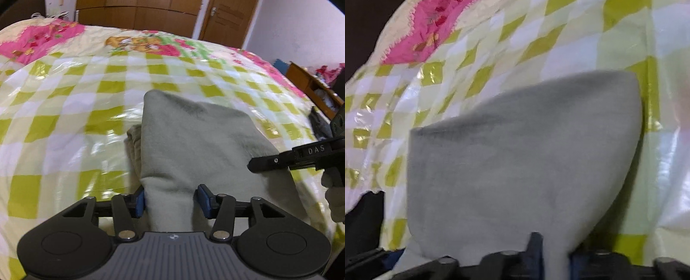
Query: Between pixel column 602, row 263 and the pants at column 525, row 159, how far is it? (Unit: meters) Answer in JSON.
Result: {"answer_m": 0.090}
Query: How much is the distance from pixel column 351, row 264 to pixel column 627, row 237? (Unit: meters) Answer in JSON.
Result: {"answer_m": 0.253}
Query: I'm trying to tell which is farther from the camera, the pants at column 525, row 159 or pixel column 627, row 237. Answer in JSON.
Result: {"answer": "pants at column 525, row 159"}
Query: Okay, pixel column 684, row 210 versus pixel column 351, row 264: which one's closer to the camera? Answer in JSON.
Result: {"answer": "pixel column 684, row 210"}
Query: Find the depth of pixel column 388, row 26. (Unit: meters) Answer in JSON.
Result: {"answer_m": 0.959}
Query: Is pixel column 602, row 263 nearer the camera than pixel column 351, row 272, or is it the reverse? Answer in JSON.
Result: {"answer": "pixel column 602, row 263"}
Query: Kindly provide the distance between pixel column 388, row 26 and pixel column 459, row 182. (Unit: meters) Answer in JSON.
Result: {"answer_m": 0.999}
